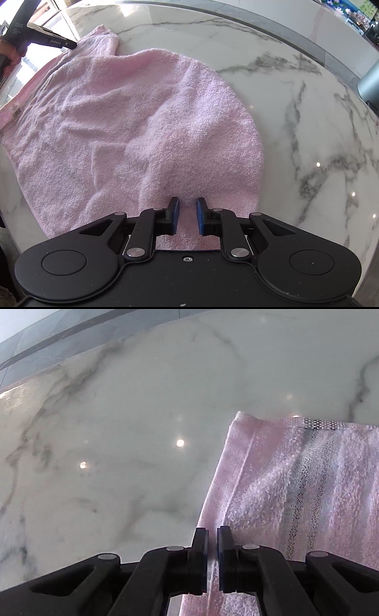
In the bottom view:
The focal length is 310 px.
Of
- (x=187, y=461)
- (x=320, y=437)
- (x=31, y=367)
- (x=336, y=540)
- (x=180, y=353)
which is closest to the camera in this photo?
(x=336, y=540)

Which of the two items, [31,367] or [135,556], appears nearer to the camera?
[135,556]

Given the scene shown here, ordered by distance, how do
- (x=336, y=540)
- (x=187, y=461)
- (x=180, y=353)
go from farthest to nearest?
(x=180, y=353) → (x=187, y=461) → (x=336, y=540)

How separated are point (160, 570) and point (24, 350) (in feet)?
4.097

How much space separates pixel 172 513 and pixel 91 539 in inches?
2.11

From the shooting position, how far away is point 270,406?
0.177m

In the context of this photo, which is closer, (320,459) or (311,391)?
(320,459)

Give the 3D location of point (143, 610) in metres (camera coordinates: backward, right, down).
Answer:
(-0.066, -0.011, 0.034)

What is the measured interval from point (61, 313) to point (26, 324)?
17.8cm

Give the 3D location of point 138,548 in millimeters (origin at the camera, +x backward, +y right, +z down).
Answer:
(-166, -28, 47)

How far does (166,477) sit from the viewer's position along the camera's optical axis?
17.9 cm

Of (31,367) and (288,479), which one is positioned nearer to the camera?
(288,479)

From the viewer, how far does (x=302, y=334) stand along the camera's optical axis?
19.4 cm

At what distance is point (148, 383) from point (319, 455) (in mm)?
128

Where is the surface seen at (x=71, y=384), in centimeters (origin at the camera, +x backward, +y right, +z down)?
(-24.7, -10.1, -6.6)

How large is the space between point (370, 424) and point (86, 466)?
17.8 cm

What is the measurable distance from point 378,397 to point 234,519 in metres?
0.112

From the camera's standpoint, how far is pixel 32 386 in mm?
268

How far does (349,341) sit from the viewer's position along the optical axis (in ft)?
0.592

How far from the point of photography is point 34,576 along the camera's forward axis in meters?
0.179

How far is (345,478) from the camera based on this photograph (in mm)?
138

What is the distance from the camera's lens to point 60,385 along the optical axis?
0.251m

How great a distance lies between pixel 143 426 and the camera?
20.0cm
